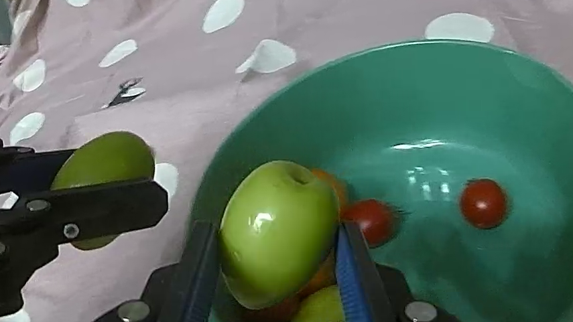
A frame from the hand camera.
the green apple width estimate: 0.032 m
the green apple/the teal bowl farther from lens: the teal bowl
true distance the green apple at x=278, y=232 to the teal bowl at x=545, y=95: 0.166 m
